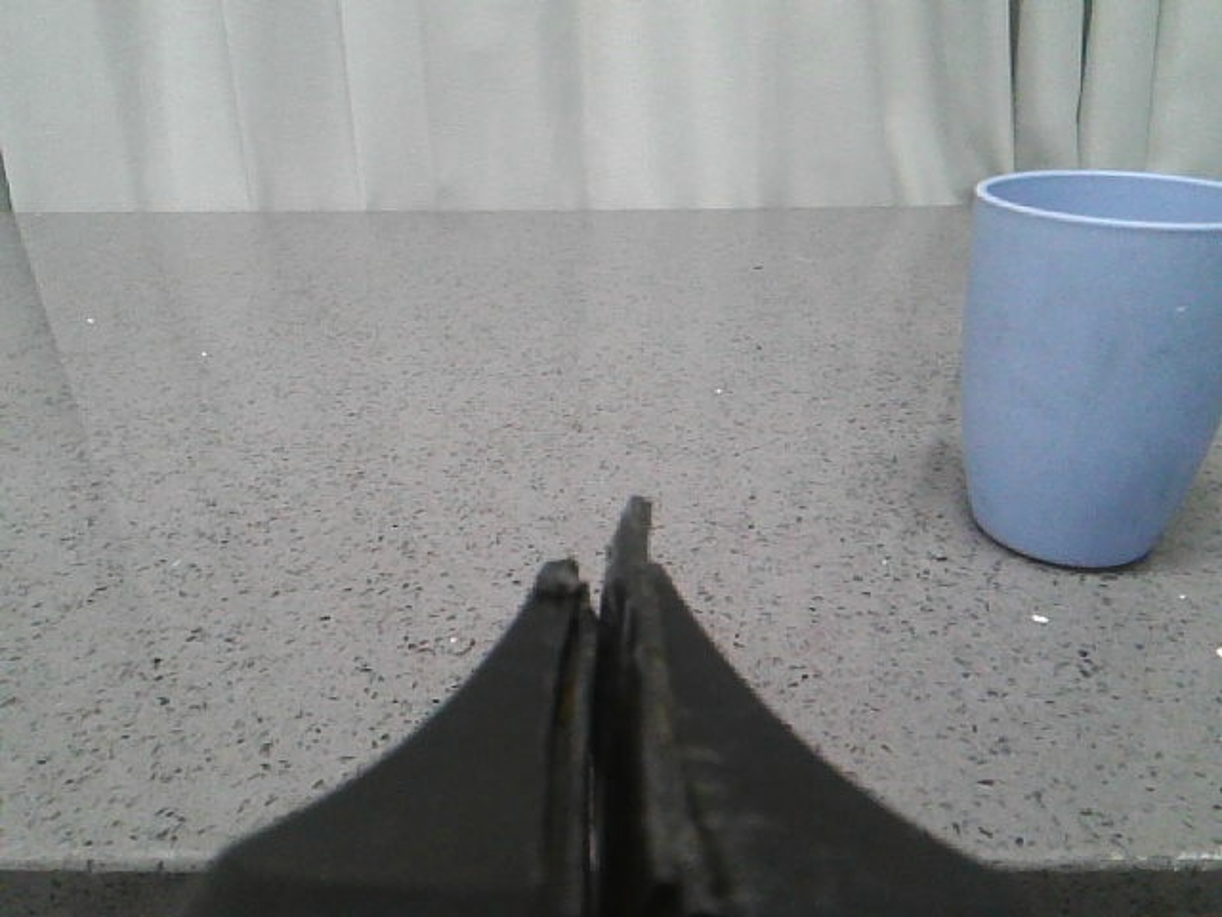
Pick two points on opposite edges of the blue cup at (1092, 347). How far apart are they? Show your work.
Physical span ~ 12.1 cm
Opposite edges: (1092, 170), (1092, 566)
Span in pixels = 566 - 170 = 396 px
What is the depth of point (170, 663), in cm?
24.6
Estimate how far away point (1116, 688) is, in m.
0.23
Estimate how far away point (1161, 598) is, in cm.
26.7
